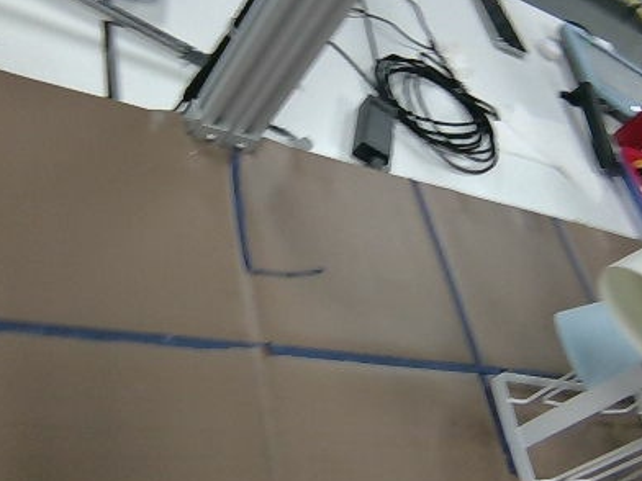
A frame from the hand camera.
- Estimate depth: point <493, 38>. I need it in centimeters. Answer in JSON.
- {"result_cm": 122}
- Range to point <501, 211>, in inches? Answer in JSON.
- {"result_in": 34}
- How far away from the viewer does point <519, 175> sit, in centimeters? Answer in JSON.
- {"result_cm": 105}
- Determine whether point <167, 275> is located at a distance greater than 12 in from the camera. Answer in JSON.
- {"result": true}
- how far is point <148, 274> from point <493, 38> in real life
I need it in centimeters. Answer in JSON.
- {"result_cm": 85}
